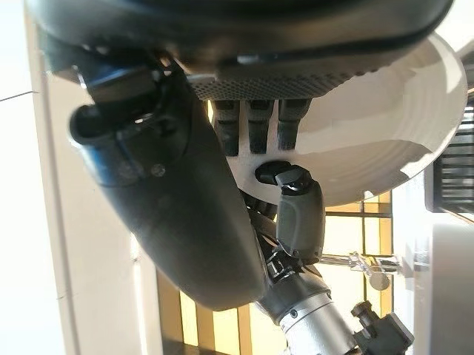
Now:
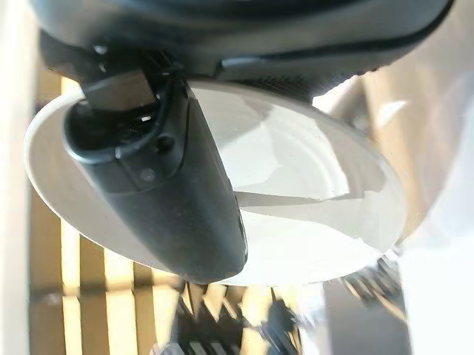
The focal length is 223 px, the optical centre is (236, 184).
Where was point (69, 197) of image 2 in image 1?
hidden
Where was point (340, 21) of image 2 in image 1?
on the gripper
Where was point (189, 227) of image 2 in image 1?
on the gripper
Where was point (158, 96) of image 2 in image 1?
on the gripper
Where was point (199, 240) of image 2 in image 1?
on the gripper
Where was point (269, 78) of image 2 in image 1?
on the gripper
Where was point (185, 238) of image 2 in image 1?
on the gripper
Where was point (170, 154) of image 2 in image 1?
on the gripper
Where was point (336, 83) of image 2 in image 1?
on the gripper
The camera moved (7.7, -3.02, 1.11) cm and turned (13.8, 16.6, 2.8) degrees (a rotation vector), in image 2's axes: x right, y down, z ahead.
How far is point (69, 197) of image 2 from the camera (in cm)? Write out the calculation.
In image 1: hidden, so can't triangulate
Depth by eye ≈ 12.8 cm
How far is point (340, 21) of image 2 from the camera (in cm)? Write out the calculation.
In image 1: it moves with the camera, so can't triangulate
Depth by eye ≈ 4.0 cm
